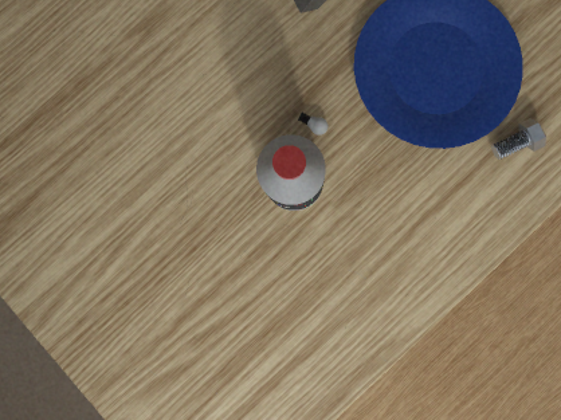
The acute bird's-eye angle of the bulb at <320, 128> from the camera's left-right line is 29 deg.
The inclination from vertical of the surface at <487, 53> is 69 deg.
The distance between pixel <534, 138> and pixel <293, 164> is 0.313 m.
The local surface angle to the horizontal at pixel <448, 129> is 16 deg.
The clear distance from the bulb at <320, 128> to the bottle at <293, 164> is 0.026 m.
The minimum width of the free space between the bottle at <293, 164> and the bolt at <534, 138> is 0.195 m.
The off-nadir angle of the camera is 4 deg.
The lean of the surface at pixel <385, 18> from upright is 75 deg.
